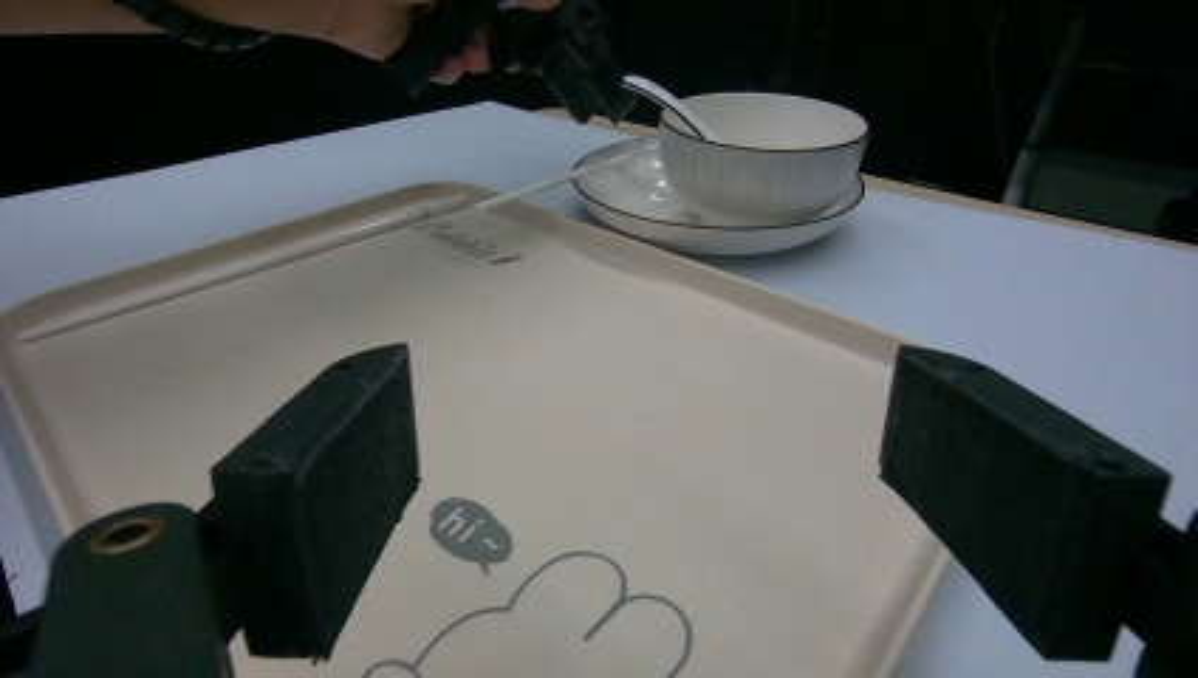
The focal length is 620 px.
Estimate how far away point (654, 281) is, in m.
0.33
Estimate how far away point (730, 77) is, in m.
1.79
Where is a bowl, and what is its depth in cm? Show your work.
Location: (767, 176)
Edges: (662, 158), (860, 158)
Apparent size = 860 - 662 = 198 px
Real size ≈ 10.4 cm
Distance = focal length × real size / apparent size = 620 × 10.4 / 198 = 32.6 cm
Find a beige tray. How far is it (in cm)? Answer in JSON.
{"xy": [651, 402], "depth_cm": 24.7}
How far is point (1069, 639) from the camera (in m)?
0.07
